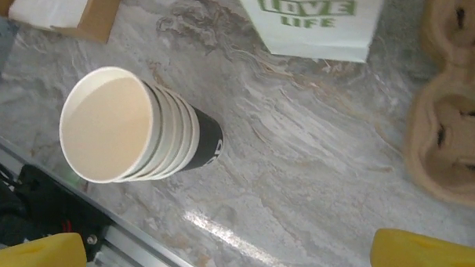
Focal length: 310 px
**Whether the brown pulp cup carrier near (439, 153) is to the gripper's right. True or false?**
True.

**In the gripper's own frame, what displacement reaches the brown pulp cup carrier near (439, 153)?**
188 millimeters to the right, 60 millimeters down, 163 millimeters forward.

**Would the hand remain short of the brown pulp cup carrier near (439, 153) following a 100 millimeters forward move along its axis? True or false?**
True.

